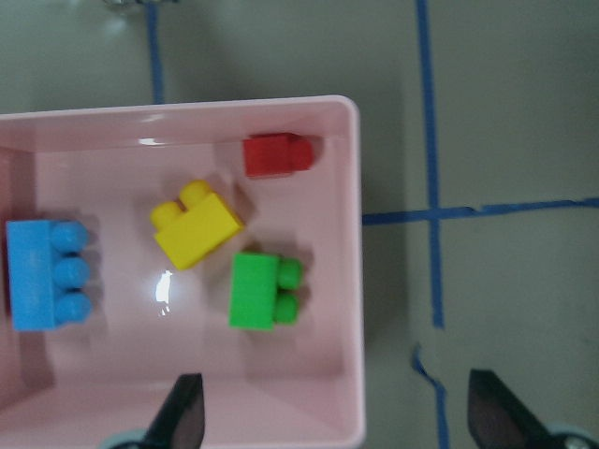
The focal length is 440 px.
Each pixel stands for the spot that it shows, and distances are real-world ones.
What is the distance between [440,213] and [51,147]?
345 mm

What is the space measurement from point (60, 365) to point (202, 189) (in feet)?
0.707

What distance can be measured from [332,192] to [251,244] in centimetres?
8.7

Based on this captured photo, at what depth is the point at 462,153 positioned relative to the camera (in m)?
0.383

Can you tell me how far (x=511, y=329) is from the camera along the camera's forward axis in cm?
38.7

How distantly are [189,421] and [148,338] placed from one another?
29.4 centimetres

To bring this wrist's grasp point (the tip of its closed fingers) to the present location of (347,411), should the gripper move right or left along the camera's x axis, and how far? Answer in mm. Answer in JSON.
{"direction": "right", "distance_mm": 23}

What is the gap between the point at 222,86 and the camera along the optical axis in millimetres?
390

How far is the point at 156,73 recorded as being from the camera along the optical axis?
1.283 ft

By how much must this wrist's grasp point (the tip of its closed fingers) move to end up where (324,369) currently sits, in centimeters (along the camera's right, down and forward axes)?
(0.9, 7.3, 23.3)

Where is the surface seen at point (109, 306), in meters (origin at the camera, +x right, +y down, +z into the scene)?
(-0.176, 0.075, 0.398)

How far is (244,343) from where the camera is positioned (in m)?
0.396

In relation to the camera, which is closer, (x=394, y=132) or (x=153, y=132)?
(x=153, y=132)

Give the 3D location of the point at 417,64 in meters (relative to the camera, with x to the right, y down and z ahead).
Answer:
(0.102, -0.141, 0.382)

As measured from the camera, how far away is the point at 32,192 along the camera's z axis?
39.8cm

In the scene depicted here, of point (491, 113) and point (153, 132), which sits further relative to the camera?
point (491, 113)

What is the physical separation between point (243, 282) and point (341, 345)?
108 millimetres

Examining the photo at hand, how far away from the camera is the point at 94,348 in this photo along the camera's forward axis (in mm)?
401

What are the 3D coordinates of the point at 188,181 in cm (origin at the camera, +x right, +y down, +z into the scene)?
(-10.2, -3.9, 39.2)

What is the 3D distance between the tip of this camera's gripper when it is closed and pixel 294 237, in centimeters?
23.6

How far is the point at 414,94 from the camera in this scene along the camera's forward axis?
383 millimetres

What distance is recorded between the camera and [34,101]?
396 mm

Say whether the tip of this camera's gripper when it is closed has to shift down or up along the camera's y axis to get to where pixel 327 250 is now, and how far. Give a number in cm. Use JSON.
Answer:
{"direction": "up", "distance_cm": 3.5}

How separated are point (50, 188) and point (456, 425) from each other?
42.7 centimetres
